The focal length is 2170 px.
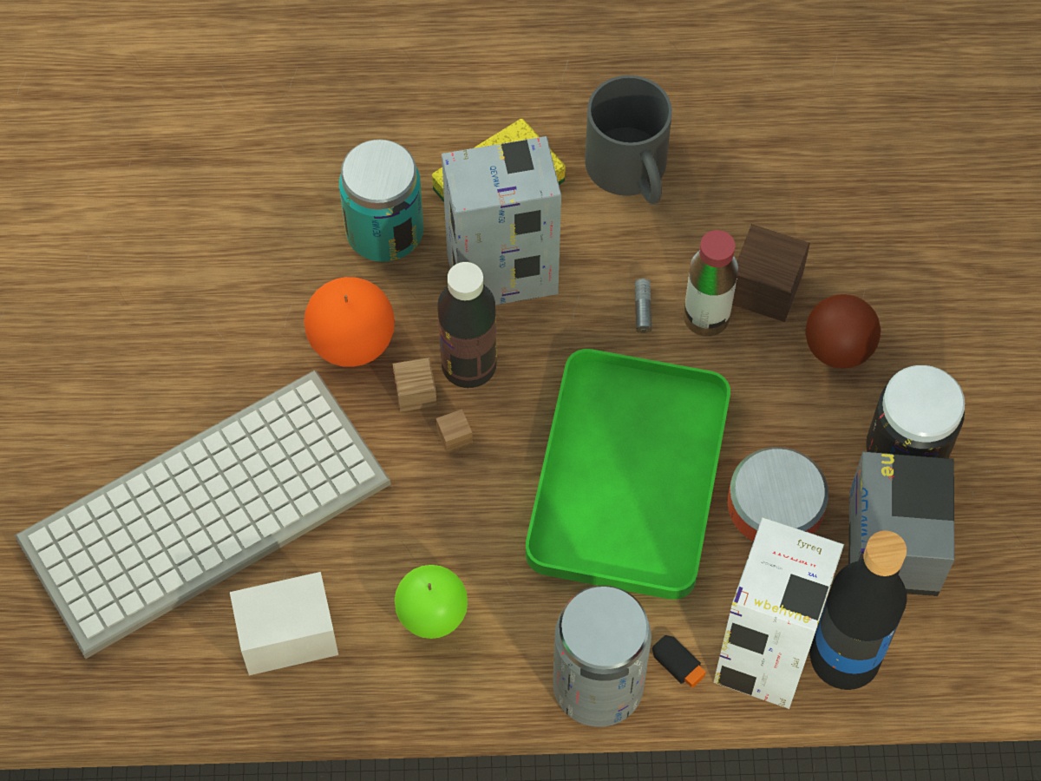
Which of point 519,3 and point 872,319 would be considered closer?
point 872,319

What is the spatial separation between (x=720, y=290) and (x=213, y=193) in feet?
1.629

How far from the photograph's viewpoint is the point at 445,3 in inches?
84.57

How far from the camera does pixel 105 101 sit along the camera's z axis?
6.868ft

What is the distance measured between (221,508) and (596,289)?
402 millimetres

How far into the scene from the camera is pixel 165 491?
188.5cm

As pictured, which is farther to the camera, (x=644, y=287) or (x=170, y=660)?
(x=644, y=287)

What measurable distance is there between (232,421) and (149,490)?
9.6cm

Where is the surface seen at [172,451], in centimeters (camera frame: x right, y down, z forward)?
(-30.7, 5.4, 190.6)

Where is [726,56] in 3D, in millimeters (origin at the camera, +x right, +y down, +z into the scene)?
(202, -326, 2119)

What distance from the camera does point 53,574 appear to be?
6.068ft

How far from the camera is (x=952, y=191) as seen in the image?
204.8cm

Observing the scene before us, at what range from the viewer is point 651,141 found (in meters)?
1.972

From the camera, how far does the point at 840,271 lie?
2007mm

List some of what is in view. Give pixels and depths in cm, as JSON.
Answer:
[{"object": "bottle", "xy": [467, 327], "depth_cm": 185.3}]

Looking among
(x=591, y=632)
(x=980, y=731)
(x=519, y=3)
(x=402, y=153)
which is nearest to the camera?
(x=591, y=632)

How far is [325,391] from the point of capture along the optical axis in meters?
1.934

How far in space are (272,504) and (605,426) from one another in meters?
0.303
